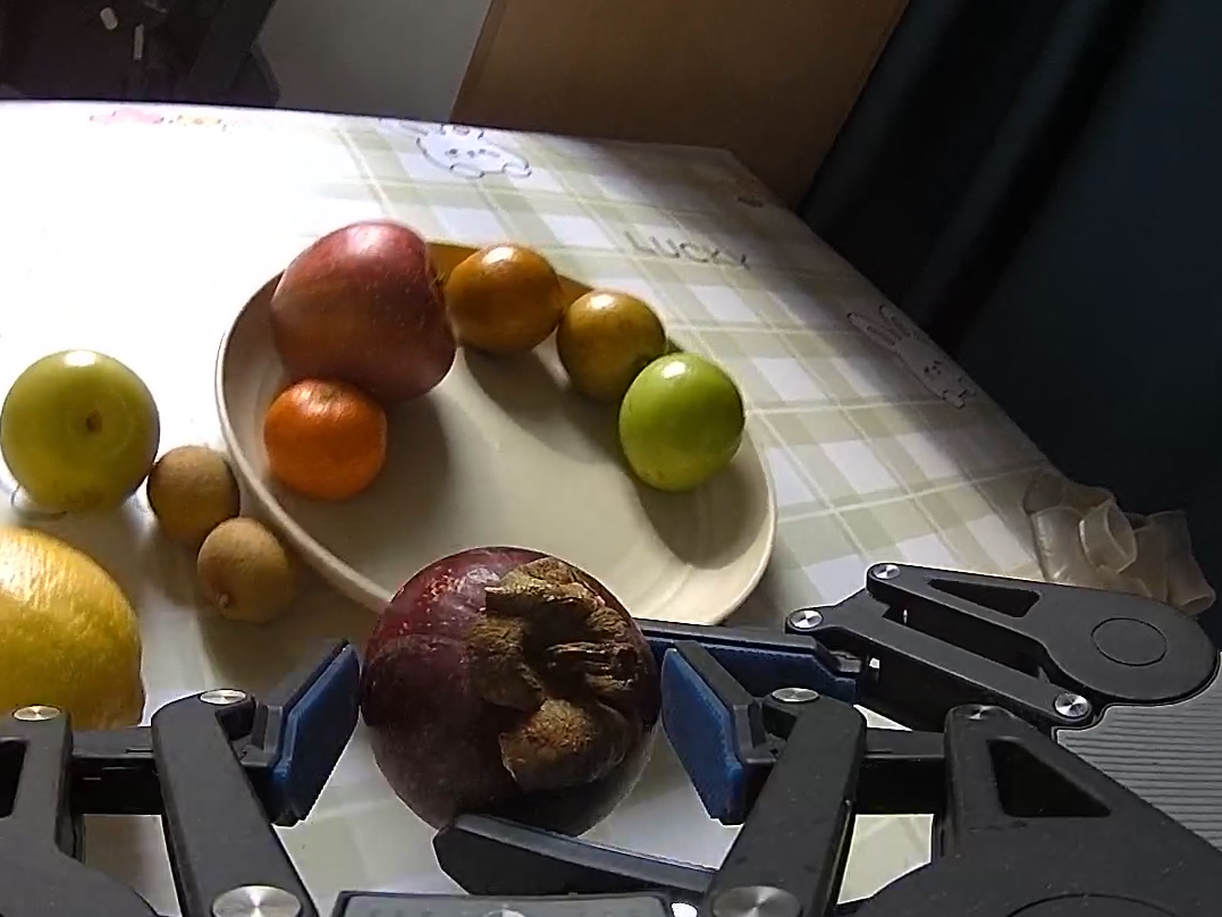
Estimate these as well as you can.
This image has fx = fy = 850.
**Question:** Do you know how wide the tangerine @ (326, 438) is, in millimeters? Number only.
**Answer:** 38

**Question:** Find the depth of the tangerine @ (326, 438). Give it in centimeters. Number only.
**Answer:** 24.1

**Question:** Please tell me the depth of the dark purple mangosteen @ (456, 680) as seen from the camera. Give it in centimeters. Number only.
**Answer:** 12.9

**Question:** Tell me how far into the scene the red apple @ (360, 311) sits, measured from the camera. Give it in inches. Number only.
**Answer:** 10.0

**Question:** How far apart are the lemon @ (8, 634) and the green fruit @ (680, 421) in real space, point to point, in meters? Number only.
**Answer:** 0.223

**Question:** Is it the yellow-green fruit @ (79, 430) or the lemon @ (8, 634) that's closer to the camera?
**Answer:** lemon

